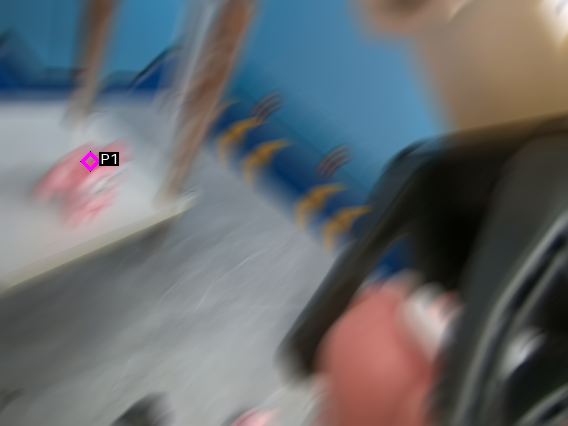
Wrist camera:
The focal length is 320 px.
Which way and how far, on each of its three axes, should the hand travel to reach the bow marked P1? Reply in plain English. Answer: 0.188 m to the left, 0.018 m up and 0.216 m forward from the fingertips.
